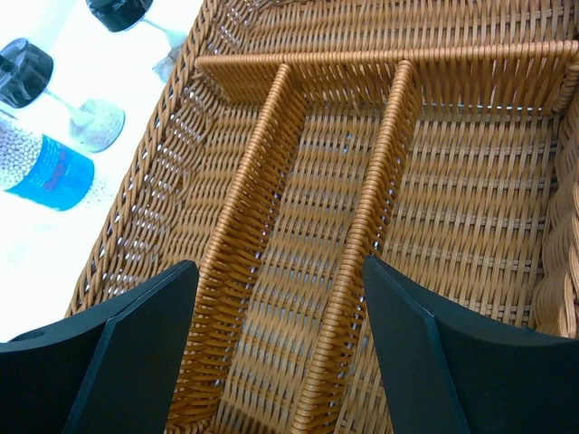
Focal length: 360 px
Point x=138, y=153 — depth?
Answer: It's about 27.6 cm away.
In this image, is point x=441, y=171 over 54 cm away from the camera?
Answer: no
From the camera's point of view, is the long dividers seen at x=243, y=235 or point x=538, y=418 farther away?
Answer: The long dividers seen at x=243, y=235 is the farther one.
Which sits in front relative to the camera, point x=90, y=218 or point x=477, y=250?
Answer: Going with point x=477, y=250.
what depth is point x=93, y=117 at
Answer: The depth is 37.6 cm.
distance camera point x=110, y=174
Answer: About 38.2 cm from the camera.
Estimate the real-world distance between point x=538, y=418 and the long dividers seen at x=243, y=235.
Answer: Somewhere around 20.3 cm.
